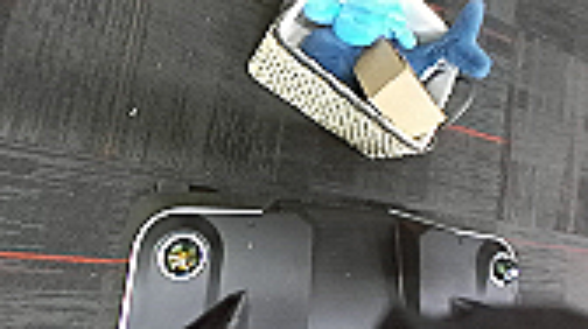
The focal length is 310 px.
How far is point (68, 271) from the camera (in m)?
0.561
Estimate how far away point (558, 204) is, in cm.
106.5
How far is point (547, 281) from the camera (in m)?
1.034
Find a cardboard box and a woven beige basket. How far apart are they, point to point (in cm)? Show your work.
Cardboard box: at (397, 92), depth: about 56.8 cm
Woven beige basket: at (292, 75), depth: about 60.4 cm
Difference across the image: about 19.5 cm
Depth difference = 60.4 - 56.8 = 3.6 cm
Distance = sqrt(difference across the image^2 + depth difference^2) = sqrt(19.5^2 + 3.6^2) = 19.8 cm
